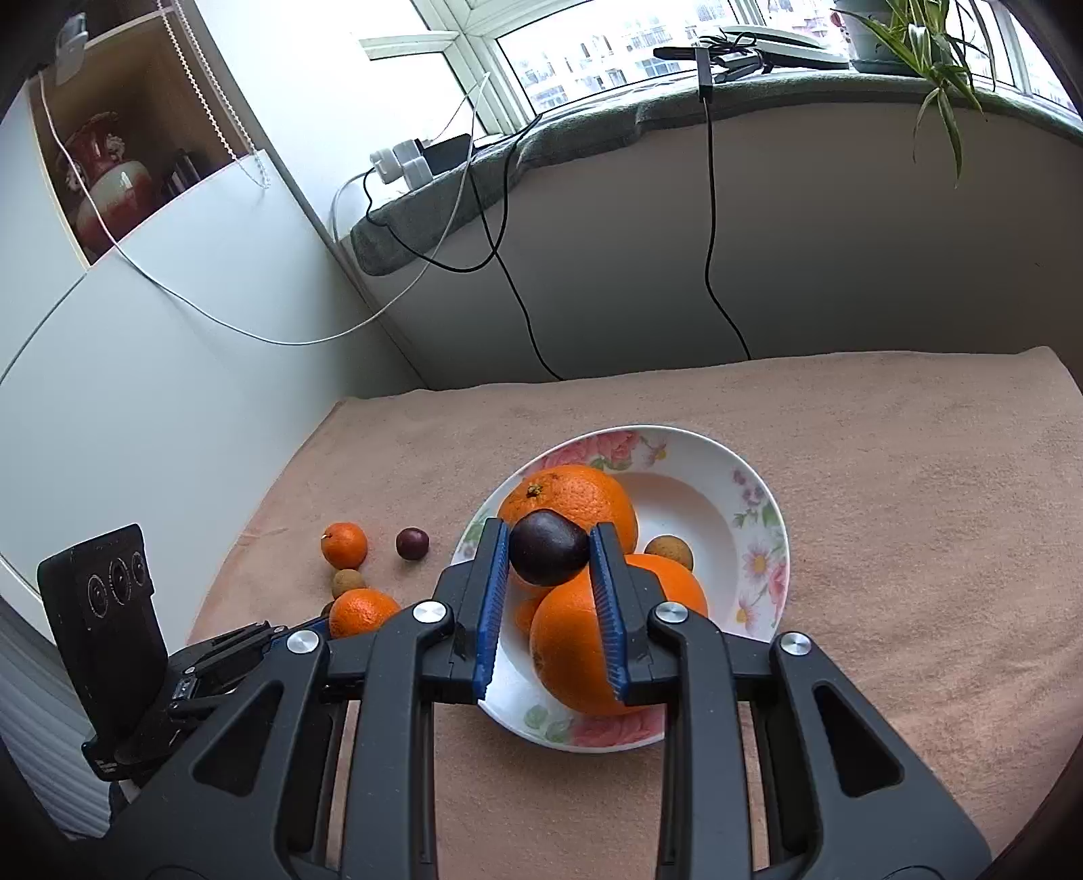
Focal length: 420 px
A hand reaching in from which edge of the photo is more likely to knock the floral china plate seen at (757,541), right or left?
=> Right.
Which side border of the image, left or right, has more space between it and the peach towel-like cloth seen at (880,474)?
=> Left.
